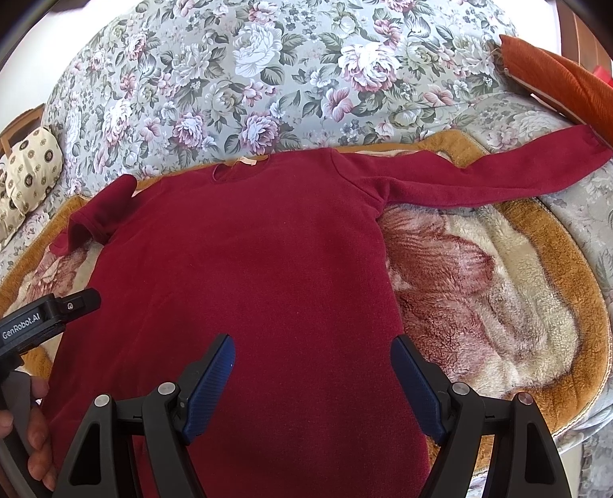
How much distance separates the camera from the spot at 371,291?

6 inches

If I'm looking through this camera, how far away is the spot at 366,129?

17 inches

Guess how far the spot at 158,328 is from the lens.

6 inches

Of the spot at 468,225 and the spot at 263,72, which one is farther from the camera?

The spot at 263,72

